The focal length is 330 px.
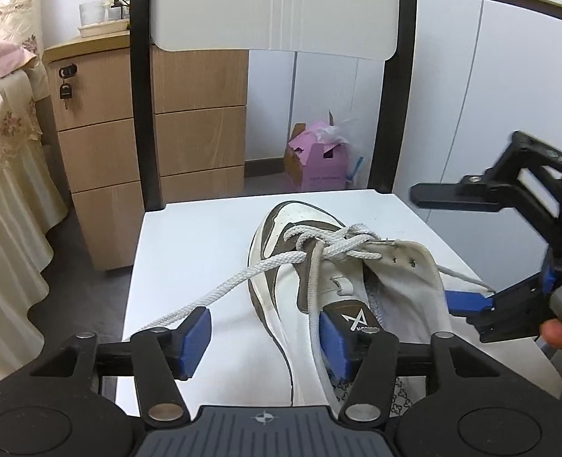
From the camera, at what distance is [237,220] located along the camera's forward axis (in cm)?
38.6

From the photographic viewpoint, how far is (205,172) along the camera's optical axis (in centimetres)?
74.5

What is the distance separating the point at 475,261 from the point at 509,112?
29.5cm

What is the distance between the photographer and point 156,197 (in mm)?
387

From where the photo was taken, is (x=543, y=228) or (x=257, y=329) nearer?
(x=543, y=228)

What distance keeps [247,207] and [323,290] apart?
0.210 meters

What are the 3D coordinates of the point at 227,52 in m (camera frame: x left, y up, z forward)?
(0.104, 0.354, 0.605)

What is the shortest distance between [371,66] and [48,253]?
894mm

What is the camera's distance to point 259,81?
113.2 centimetres

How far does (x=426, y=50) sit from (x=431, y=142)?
20.1 centimetres

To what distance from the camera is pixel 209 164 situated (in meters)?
0.738

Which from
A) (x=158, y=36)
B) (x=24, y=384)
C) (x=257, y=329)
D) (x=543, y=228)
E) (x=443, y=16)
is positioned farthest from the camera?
(x=443, y=16)

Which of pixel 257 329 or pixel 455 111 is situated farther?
pixel 455 111

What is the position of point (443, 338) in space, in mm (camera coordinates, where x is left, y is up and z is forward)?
(-50, -33, 90)

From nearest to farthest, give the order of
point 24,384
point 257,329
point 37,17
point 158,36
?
point 24,384
point 257,329
point 158,36
point 37,17

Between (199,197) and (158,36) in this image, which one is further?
(199,197)

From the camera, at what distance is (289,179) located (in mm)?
1017

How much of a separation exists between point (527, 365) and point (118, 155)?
0.754 meters

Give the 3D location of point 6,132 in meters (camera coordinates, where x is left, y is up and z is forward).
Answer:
(0.557, 0.203, 0.496)

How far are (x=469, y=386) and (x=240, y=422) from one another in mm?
53

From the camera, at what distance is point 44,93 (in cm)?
70.7

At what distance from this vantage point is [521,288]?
178 mm

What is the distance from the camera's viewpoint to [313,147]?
2.868ft
